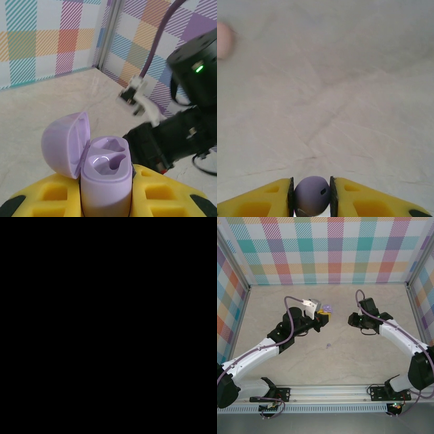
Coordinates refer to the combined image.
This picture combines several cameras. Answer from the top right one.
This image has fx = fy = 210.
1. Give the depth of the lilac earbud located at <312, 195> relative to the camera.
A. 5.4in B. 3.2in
B. 3.2in
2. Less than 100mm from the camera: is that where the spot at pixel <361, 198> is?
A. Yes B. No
A. Yes
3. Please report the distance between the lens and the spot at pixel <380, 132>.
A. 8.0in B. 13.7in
A. 8.0in
